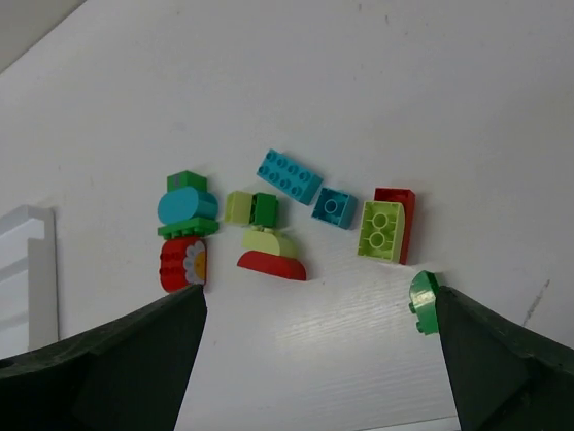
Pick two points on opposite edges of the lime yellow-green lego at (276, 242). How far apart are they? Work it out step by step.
Real span ~ 5.2 cm
Opposite edges: (243, 236), (295, 246)
Span in the image = sqrt((295 - 243)**2 + (246 - 236)**2) = 53 px
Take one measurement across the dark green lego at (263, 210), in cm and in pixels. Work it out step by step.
Real span ~ 3.2 cm
Opposite edges: (263, 226), (265, 193)
Span in the image = sqrt((265 - 263)**2 + (226 - 193)**2) = 33 px
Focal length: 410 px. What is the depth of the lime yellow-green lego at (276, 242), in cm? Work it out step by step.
Depth = focal length * real span / span in the image = 410 * 5.2 / 53 = 40.2 cm
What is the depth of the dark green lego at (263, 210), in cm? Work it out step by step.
Depth = focal length * real span / span in the image = 410 * 3.2 / 33 = 39.8 cm
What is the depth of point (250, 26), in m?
0.47
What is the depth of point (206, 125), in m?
0.48
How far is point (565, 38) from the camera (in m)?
0.32
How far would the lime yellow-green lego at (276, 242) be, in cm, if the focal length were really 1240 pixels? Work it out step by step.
Depth = focal length * real span / span in the image = 1240 * 5.2 / 53 = 121.7 cm
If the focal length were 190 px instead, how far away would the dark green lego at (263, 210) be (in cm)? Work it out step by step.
Depth = focal length * real span / span in the image = 190 * 3.2 / 33 = 18.4 cm
